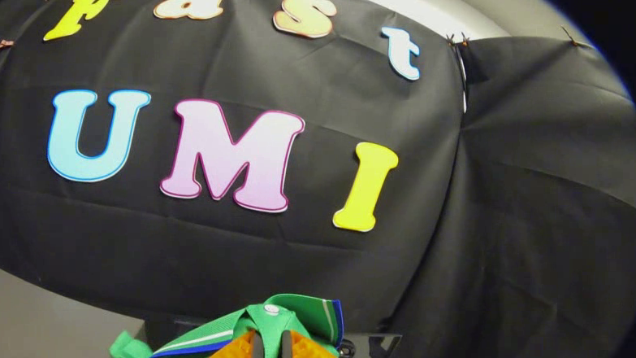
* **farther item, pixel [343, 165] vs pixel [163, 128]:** pixel [343, 165]
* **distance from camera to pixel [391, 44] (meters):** 0.884
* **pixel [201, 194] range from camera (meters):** 0.675
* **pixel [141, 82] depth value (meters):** 0.597
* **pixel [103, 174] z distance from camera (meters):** 0.567
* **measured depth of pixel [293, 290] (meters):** 0.766
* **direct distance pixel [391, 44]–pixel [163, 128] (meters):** 0.868
